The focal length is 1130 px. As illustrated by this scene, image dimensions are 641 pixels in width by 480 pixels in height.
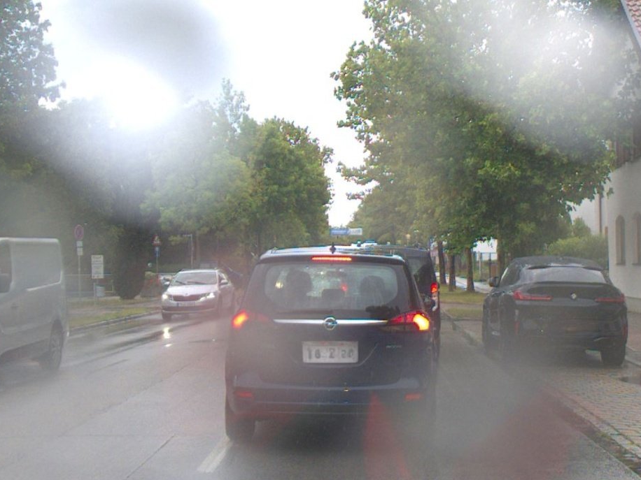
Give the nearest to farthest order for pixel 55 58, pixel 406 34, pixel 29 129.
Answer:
pixel 406 34
pixel 29 129
pixel 55 58

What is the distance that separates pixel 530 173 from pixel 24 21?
1559 cm

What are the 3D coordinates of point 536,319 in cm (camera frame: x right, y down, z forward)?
(326, 115, 1688)

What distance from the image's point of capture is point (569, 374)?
52.0 ft

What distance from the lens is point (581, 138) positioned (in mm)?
28870

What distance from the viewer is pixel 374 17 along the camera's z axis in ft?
113

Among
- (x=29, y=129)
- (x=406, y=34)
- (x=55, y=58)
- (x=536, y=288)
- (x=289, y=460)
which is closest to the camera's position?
(x=289, y=460)

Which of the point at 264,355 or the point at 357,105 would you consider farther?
the point at 357,105

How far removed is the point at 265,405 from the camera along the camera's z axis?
29.3 feet

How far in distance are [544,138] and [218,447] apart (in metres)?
20.5

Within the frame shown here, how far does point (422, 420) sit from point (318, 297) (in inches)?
49.6

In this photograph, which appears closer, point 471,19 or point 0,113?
point 471,19

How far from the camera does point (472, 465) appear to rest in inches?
337

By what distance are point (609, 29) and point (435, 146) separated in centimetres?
563

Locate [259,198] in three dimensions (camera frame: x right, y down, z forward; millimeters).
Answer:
(-2966, -1960, 56279)

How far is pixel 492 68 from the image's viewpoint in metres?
31.0

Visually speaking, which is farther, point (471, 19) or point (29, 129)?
point (29, 129)

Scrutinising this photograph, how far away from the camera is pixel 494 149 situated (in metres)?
28.7

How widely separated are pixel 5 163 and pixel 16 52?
412 cm

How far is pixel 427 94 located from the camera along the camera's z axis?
3032cm

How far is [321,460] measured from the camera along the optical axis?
8849 millimetres

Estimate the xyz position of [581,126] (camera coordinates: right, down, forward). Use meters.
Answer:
(6.55, -2.72, 28.08)

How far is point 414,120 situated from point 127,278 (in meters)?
29.0
